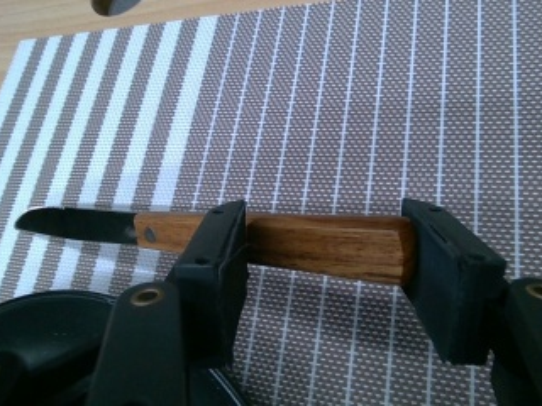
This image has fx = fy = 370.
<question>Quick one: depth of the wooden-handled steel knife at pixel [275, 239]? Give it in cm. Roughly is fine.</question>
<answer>roughly 10 cm</answer>
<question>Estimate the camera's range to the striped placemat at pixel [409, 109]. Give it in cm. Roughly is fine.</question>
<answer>roughly 15 cm</answer>
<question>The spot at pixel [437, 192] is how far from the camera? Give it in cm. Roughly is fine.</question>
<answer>roughly 13 cm</answer>
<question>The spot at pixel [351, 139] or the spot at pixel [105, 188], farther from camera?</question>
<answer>the spot at pixel [105, 188]</answer>
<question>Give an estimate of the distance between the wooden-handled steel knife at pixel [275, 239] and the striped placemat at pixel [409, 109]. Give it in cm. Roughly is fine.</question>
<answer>roughly 9 cm</answer>
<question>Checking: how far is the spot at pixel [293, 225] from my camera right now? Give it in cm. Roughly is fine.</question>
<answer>roughly 10 cm</answer>
